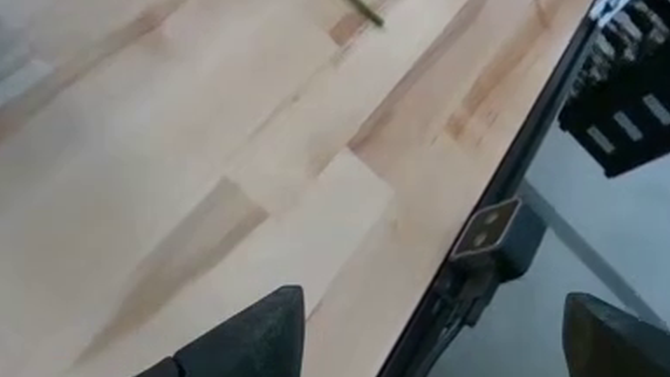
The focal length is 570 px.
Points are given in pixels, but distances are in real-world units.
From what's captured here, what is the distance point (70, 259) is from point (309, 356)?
12.2 cm

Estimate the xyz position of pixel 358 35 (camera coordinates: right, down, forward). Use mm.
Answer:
(17, -103, 390)

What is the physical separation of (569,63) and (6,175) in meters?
0.437

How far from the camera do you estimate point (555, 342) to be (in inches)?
58.10

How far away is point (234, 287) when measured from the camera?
29.0cm

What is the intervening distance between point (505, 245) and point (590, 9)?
348 mm

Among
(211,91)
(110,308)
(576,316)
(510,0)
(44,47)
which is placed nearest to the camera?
(576,316)

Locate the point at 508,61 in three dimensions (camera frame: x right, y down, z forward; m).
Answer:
(0.142, -0.103, 0.454)

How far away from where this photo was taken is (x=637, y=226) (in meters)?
1.819

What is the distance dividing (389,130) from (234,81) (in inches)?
4.07

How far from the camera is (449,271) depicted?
0.345 meters

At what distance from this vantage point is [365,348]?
309mm

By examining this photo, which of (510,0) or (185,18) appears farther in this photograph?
(510,0)

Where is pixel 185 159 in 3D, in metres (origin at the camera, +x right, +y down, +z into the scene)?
(-0.077, -0.015, 0.304)

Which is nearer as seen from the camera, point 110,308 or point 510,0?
point 110,308

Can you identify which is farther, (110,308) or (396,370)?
(396,370)

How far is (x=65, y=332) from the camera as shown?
0.251 metres

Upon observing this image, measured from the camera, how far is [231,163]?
315 millimetres

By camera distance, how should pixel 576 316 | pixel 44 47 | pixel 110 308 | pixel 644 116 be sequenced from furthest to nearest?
pixel 644 116, pixel 44 47, pixel 110 308, pixel 576 316

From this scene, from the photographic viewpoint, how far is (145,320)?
0.875 feet

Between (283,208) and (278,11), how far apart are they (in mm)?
132

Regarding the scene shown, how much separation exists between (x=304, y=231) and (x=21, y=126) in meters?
0.144

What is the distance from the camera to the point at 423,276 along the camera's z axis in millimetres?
342
